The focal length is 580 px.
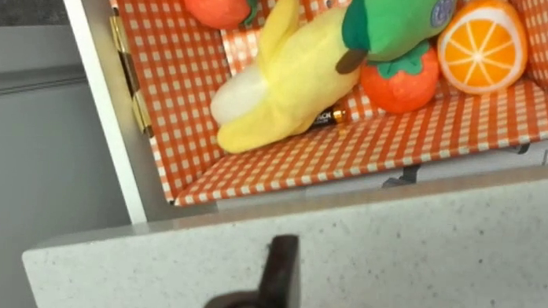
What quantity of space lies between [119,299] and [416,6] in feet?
0.81

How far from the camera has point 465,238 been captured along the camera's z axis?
10.26 inches

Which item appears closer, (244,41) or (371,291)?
(371,291)

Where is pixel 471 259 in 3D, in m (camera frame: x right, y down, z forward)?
(0.093, 0.050, 0.261)

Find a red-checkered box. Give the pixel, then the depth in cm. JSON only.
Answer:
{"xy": [166, 94], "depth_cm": 40.8}

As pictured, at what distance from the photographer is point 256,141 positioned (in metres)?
0.40

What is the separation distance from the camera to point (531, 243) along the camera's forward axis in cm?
24.9

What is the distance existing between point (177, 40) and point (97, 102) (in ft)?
0.23

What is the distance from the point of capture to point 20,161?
0.48 meters

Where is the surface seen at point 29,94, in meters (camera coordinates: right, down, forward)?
(-0.199, -0.048, 0.504)

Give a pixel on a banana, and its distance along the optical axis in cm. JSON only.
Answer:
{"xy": [291, 82], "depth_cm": 38.9}

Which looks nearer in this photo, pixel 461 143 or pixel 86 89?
pixel 461 143

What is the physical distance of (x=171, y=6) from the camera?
424 mm

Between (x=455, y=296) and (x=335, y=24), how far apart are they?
19.5 cm

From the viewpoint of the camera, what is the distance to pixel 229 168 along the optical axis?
40.9 centimetres

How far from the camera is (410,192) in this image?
11.02 inches

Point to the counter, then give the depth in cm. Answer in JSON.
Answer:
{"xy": [480, 211], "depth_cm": 25.5}

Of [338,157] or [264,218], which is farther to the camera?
[338,157]

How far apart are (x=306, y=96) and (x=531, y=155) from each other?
154 mm

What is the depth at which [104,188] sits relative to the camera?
0.55m
